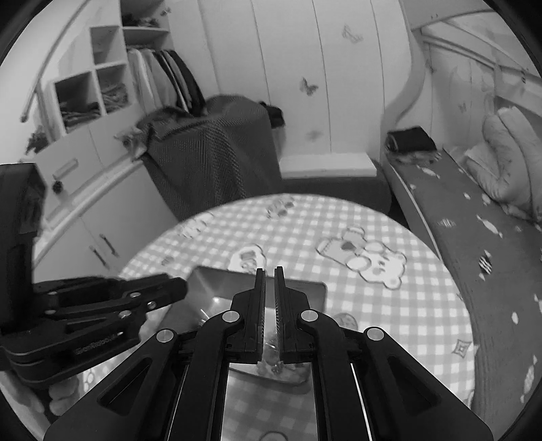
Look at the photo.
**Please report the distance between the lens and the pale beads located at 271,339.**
about 20.2 centimeters

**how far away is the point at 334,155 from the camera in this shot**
about 140.8 centimeters

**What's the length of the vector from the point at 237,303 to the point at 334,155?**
about 151.0 centimeters

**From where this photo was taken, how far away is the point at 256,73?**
about 116.8 centimeters

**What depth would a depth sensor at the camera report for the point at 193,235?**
about 39.2 centimeters

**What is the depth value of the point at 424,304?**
about 19.0 centimeters

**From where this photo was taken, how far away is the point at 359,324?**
about 20.1 centimeters

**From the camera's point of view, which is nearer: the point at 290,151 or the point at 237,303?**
the point at 237,303

